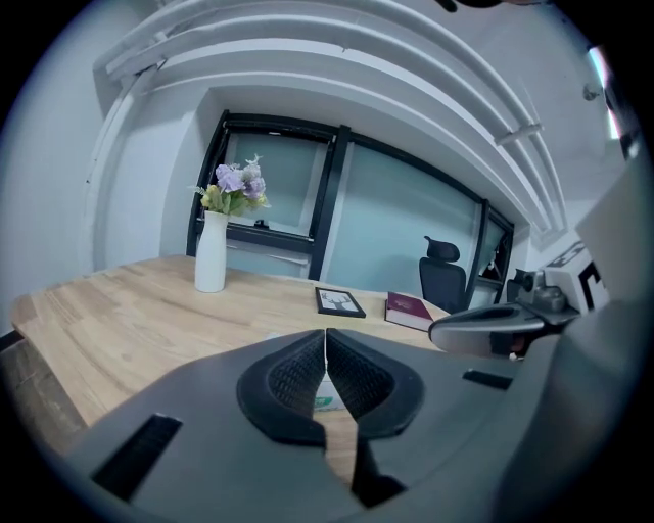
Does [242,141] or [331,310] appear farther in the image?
[242,141]

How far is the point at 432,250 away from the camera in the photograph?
892mm

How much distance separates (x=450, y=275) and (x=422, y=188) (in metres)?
0.761

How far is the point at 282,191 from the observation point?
1074 mm

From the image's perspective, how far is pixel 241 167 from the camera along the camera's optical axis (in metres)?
0.985

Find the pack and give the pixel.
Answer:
[326,392]

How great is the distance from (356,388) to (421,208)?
56.69 inches

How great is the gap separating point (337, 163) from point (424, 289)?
3.157 feet

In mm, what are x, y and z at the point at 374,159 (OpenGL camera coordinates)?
(383, 765, -1053)

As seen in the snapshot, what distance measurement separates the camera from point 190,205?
32.07 inches

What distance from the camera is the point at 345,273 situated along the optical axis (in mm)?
1146

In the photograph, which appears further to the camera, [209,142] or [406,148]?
[406,148]

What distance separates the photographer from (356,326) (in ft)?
1.322

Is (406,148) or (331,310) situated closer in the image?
(331,310)

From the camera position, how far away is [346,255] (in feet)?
3.710

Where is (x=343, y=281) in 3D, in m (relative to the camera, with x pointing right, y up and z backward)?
(0.140, -0.180, -1.151)

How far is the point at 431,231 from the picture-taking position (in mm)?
1198

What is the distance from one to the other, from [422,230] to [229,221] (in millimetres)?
1585
